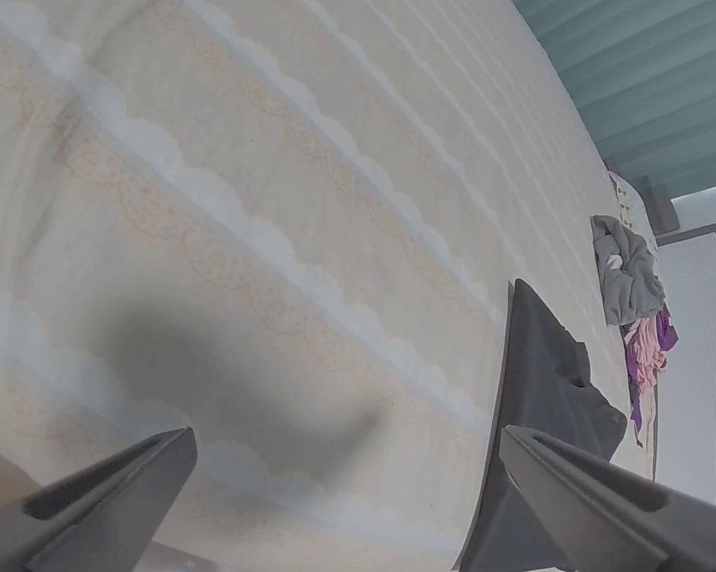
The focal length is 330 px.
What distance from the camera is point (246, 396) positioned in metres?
0.110

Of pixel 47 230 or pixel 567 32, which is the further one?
pixel 567 32

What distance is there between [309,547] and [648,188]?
6.948 ft

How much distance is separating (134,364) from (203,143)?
0.083 meters

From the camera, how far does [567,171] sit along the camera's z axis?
0.532 metres

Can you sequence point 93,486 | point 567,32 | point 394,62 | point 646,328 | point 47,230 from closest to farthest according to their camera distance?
1. point 93,486
2. point 47,230
3. point 394,62
4. point 646,328
5. point 567,32

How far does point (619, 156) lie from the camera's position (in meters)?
1.393

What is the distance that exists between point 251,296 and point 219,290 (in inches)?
0.47

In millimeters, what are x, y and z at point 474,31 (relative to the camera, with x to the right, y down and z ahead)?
(166, -355, 380)

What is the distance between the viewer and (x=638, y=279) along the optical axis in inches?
19.19

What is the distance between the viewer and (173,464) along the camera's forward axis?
0.251ft

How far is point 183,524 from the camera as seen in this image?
0.295ft

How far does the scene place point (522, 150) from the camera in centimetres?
36.5

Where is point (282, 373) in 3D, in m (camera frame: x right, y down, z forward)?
(-0.028, 0.032, 0.120)

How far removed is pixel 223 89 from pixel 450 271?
0.160 metres

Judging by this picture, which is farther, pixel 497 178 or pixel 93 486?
pixel 497 178

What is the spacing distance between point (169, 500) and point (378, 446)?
3.69 inches

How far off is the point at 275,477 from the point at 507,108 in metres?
0.449

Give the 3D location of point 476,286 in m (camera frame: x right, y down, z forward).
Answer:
(0.081, 0.001, 0.223)

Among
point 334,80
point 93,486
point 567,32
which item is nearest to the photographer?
point 93,486

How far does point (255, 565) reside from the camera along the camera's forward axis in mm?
105

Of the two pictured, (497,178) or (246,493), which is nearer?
(246,493)

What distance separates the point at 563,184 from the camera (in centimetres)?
48.1
